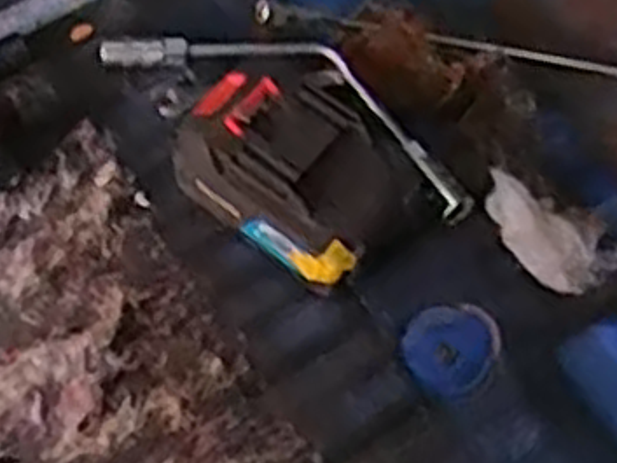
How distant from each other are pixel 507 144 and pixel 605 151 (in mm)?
97

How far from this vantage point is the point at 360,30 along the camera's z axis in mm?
627

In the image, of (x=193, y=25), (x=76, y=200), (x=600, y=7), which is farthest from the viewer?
(x=600, y=7)

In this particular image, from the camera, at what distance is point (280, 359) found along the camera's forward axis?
1.899 feet

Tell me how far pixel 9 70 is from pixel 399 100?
0.735 feet

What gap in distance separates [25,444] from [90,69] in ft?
0.73

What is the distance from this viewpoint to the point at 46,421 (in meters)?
0.55

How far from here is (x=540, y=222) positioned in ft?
1.97

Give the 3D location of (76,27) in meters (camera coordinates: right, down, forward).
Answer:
(-0.139, -0.122, 0.666)

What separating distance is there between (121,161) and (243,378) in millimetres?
143

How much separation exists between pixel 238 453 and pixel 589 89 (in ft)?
1.12

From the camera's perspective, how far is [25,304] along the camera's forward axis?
579mm

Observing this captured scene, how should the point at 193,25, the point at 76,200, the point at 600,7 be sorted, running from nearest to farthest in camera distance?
the point at 76,200
the point at 193,25
the point at 600,7

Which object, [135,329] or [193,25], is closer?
[135,329]

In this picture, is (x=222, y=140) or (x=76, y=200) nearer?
(x=222, y=140)

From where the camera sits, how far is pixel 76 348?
1.865ft

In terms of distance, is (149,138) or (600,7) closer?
(149,138)

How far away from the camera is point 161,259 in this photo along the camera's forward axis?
23.57 inches

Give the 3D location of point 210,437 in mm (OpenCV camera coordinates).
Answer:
(-48, 102, 557)

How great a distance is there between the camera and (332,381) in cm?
57.6

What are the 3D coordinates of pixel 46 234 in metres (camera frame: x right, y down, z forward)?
(-0.140, 0.002, 0.597)

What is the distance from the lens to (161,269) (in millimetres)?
595

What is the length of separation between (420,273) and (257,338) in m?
0.10
